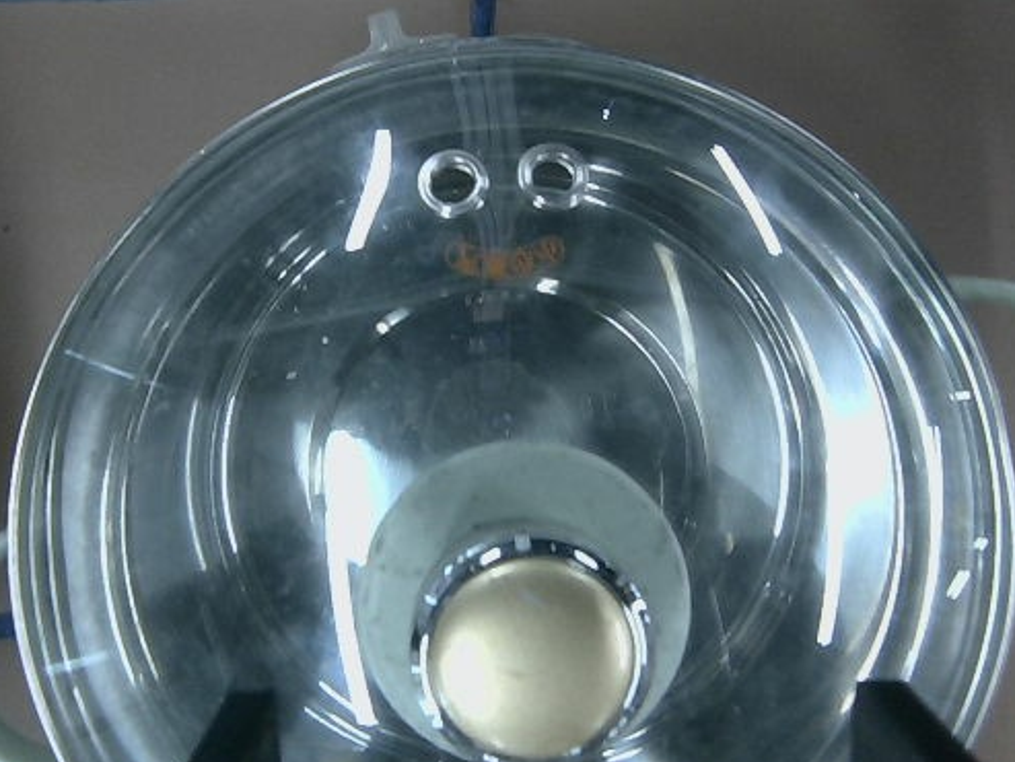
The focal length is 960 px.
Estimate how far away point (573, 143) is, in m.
0.228
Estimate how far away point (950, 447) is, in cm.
23.0
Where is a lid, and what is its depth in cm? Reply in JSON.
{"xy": [569, 546], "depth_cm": 17.2}
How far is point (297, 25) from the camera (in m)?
0.350
